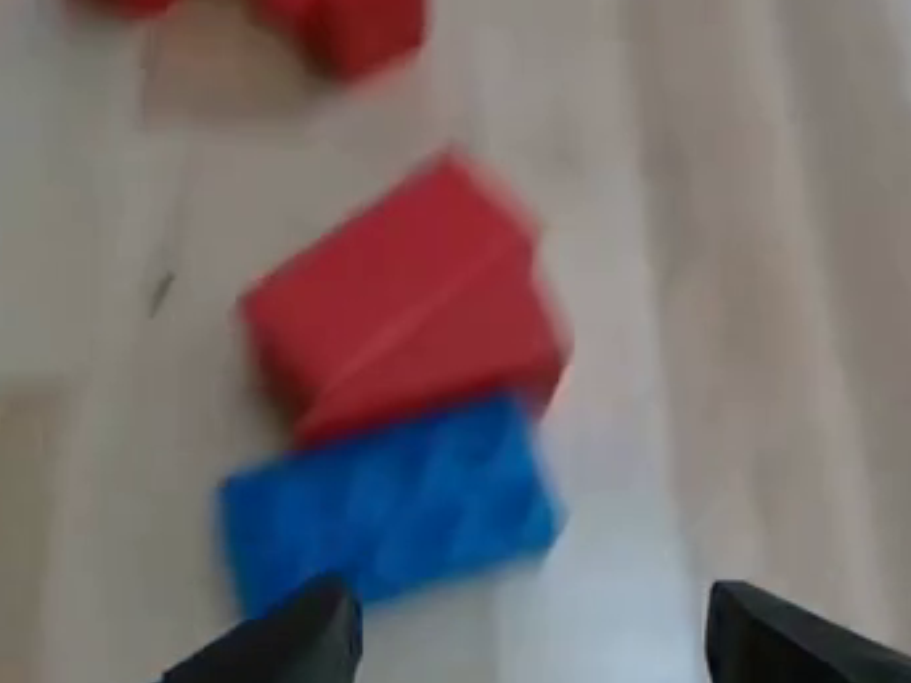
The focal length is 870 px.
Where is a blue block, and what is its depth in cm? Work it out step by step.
Position in the image: (387, 506)
Edge pixels: (227, 559), (542, 468)
Size in pixels = sqrt((542 - 227)^2 + (559 - 468)^2) = 328 px
Real size: about 6.5 cm
Distance = focal length * real size / size in pixels = 870 * 6.5 / 328 = 17.2 cm
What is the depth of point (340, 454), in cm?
17.4
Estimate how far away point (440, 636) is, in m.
0.182
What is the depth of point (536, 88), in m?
0.237
